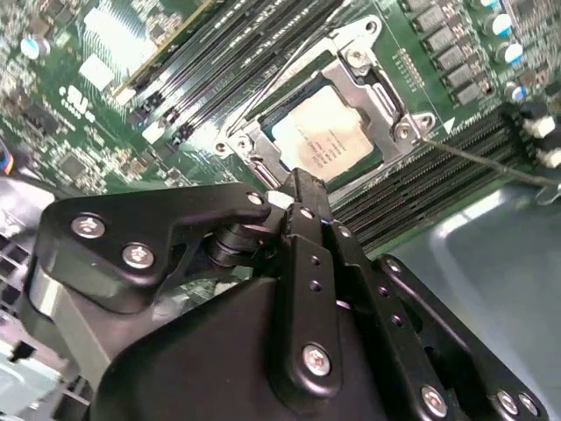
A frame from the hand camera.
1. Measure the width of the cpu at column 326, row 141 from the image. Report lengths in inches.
1.8
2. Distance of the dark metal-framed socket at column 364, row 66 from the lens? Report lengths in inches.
6.6
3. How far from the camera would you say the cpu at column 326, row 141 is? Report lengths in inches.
7.2
